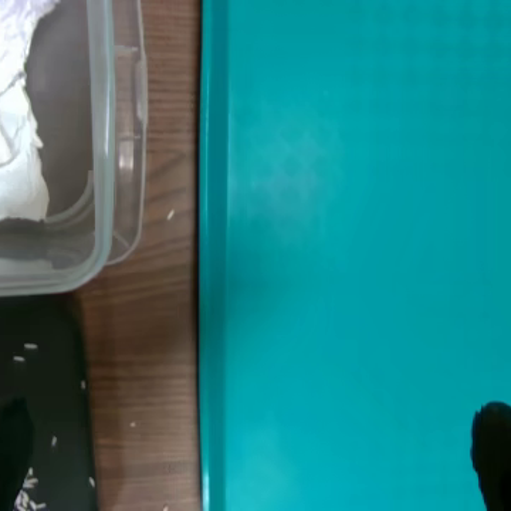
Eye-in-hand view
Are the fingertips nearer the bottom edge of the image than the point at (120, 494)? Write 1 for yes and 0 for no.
0
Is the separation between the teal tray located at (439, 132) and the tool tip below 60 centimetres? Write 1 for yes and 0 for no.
1
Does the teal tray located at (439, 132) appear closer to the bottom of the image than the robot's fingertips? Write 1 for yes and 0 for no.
0
